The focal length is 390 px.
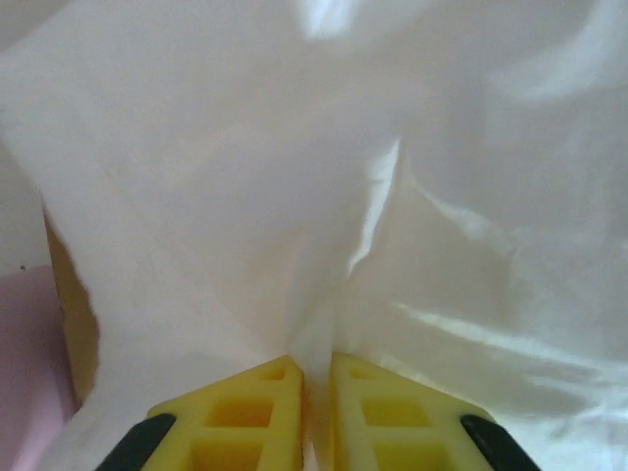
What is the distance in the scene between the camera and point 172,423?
6.1 cm

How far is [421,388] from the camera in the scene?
0.073 meters

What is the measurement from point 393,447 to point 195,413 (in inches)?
1.29

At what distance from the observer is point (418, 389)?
2.86 inches

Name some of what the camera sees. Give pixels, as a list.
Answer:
- white paper sheet [295,177]

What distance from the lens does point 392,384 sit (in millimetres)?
74

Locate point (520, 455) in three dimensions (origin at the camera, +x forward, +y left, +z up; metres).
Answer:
(0.054, -0.029, -0.031)

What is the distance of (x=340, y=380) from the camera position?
7.6 centimetres

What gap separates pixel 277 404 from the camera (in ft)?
0.222

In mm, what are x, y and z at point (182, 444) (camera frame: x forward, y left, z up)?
(57, 19, -31)

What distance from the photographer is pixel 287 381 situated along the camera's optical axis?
75 millimetres

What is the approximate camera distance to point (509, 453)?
0.178 ft

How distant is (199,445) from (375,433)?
0.027 meters
